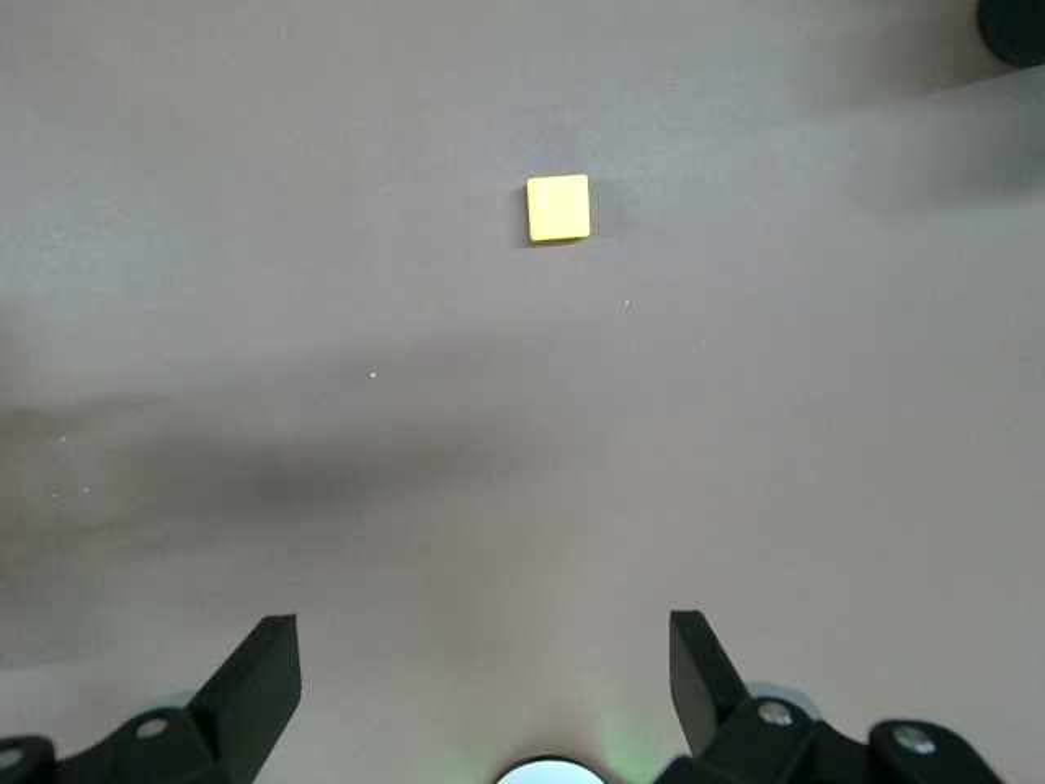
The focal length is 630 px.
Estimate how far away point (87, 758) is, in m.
0.10
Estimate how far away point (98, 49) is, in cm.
53.1
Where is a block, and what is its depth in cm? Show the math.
Pixel: (555, 206)
Edges: (556, 175), (561, 241)
Size in pixels = sqrt((561 - 556)^2 + (241 - 175)^2) = 66 px
Actual size ≈ 5.3 cm
Distance = focal length * actual size / size in pixels = 630 * 5.3 / 66 = 50.6 cm
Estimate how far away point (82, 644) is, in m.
0.66
